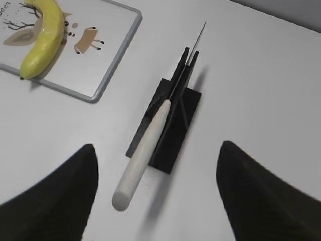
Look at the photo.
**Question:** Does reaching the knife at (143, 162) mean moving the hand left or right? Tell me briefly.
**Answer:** Easy: left.

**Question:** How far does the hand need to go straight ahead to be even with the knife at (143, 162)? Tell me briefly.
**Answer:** Still 0.110 meters.

